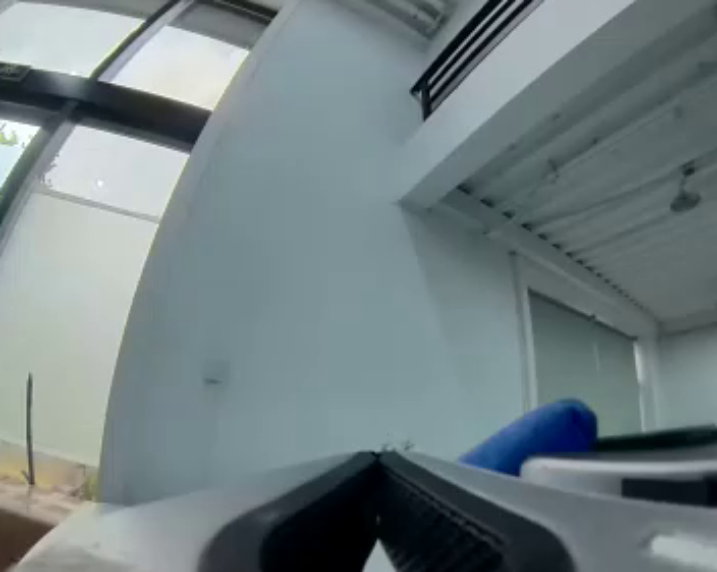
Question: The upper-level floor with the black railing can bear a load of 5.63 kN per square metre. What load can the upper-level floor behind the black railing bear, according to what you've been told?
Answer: It can bear 5.63 kN per square metre.

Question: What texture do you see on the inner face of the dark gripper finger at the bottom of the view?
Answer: Fine ridges

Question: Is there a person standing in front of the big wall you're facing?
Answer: No, nobody is there.

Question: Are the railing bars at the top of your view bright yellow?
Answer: No, they're black.

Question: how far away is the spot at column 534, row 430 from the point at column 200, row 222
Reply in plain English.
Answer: In the real scene, the point at column 200, row 222 and the spot at column 534, row 430 are separated by 1.38 metres, point to point.

